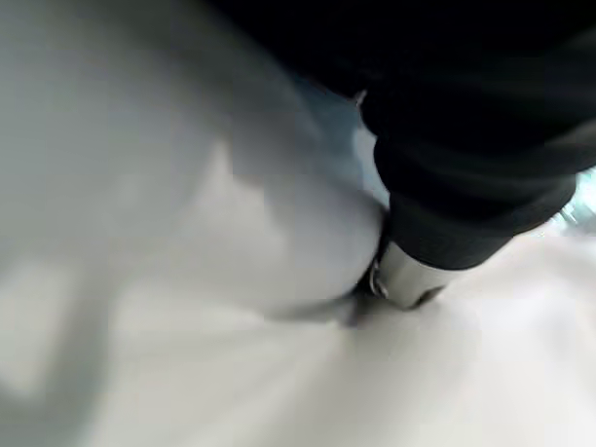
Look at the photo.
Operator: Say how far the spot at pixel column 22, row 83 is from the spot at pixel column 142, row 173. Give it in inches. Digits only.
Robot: 1.1
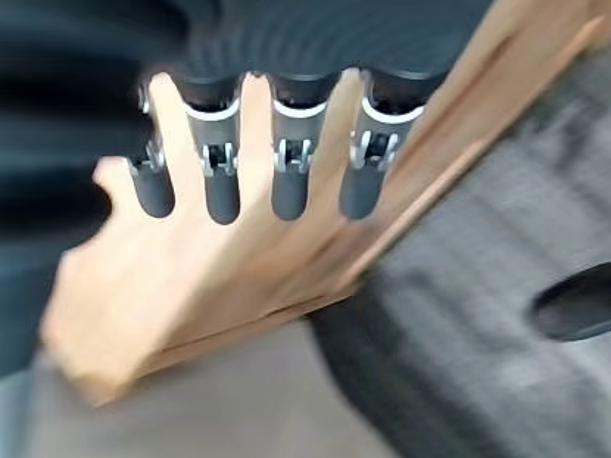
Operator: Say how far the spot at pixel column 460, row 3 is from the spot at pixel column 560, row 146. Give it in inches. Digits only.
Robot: 22.8
